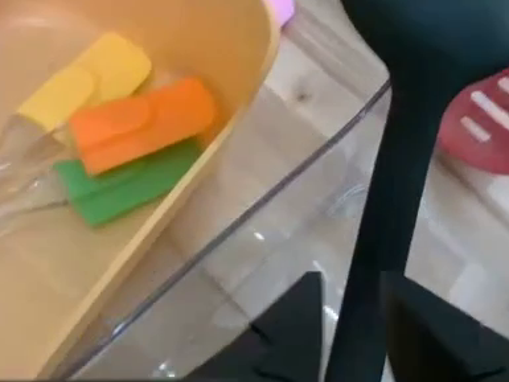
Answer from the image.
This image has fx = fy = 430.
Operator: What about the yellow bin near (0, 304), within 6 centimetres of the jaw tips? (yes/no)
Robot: No.
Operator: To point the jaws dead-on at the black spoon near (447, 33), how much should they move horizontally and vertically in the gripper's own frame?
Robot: Move 2.6 centimetres right and 6.3 centimetres up.
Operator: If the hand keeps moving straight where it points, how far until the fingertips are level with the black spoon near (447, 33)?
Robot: The black spoon near (447, 33) is 4.1 centimetres ahead.
